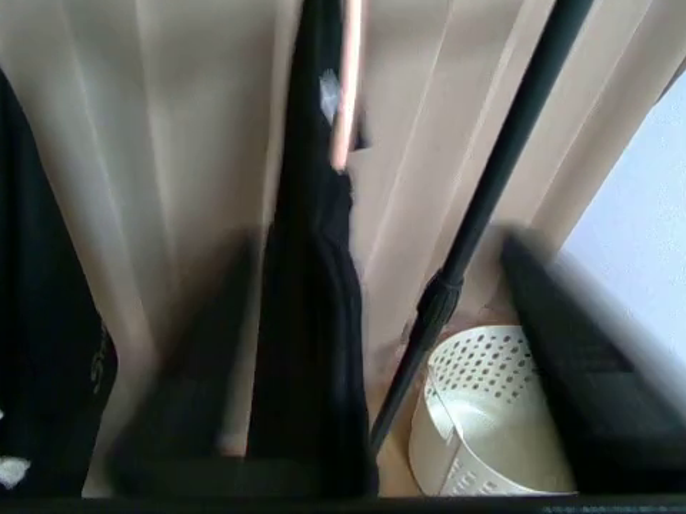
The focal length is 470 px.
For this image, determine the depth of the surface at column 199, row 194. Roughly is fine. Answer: Approximately 548 mm.
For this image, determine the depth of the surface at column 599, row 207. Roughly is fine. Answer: Approximately 1067 mm.
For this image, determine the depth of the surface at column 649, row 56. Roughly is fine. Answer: Approximately 827 mm.
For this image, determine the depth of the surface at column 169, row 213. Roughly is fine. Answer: Approximately 547 mm.
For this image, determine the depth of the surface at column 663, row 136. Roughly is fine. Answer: Approximately 922 mm.
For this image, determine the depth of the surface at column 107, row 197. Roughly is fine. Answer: Approximately 498 mm.
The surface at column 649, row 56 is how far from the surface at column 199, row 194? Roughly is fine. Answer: Approximately 832 mm.
